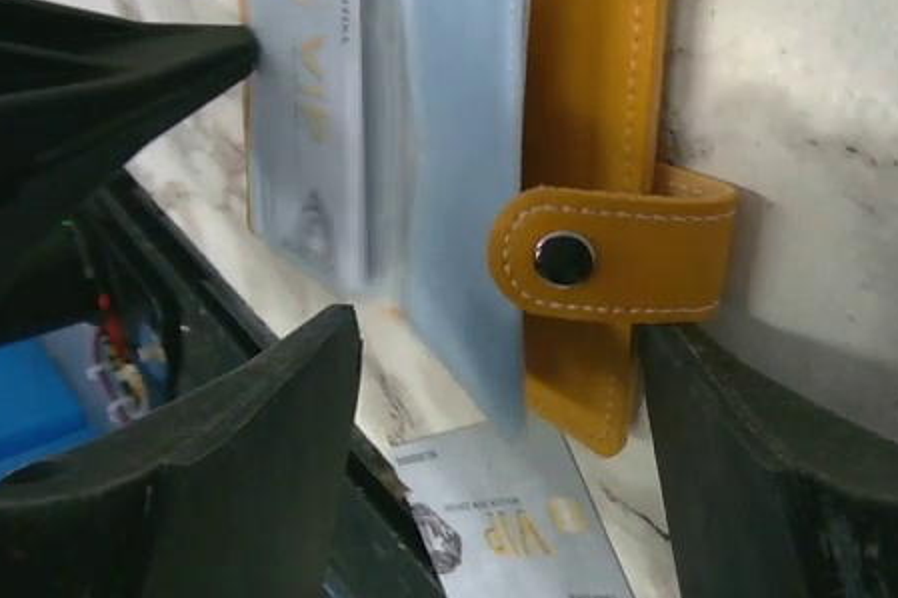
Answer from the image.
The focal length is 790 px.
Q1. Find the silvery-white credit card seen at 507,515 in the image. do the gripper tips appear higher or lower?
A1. In the image, the gripper tips appear higher than the silvery-white credit card seen at 507,515.

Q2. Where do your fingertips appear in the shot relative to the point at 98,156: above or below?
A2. The fingertips appear below the point at 98,156 in the shot.

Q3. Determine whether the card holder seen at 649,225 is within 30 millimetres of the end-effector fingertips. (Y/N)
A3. N.

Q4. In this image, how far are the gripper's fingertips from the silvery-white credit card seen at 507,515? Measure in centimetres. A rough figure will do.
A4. Distance from the claw tips to the silvery-white credit card seen at 507,515 is estimated at 8 centimetres.

